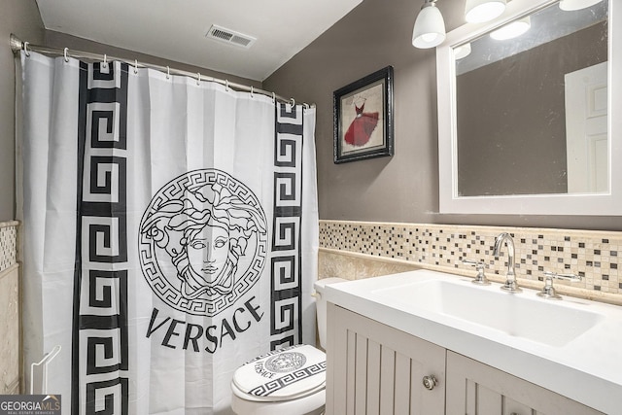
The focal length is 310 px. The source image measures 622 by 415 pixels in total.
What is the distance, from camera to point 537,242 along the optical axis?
103cm

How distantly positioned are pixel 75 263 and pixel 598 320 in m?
1.87

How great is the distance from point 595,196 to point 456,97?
0.61m

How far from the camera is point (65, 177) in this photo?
136 centimetres

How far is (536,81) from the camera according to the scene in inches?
42.2

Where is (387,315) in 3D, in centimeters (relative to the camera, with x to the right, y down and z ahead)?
(21, 29, 84)

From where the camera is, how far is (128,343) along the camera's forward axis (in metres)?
1.45

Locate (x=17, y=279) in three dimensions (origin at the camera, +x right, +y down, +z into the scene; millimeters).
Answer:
(-1180, 289, 1254)

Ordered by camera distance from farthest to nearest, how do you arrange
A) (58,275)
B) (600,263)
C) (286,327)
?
(286,327) → (58,275) → (600,263)

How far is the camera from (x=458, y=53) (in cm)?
129

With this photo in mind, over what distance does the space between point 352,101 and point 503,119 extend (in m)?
0.85

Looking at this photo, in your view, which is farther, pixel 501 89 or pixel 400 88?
pixel 400 88

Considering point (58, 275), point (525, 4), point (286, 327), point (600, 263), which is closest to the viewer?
point (600, 263)

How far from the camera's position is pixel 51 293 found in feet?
4.35

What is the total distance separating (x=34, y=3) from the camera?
169 cm

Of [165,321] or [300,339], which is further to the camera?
[300,339]

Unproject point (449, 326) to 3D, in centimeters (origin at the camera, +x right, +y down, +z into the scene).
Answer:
(31, 27, 71)

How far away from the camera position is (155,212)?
1535mm

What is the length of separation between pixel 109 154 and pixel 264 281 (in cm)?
102

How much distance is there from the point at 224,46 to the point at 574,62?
79.3 inches

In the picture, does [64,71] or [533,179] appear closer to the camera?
[533,179]

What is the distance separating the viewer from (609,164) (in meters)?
0.91

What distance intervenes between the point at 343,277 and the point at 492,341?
125cm
